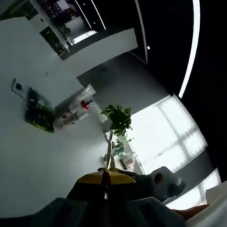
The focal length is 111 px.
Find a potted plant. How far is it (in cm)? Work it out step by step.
Position in the image: (118, 119)
Edge pixels: (107, 120), (130, 120)
Span in the image = 130 - 107 = 23 px
Physical span ≈ 26.8 cm
Distance from the camera = focal length × physical span / span in the image = 111 × 26.8 / 23 = 129.3 cm
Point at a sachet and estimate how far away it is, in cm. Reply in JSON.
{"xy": [128, 161], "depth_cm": 137.5}
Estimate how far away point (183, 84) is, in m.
1.779
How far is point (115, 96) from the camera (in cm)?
298.5
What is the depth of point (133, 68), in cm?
315.9
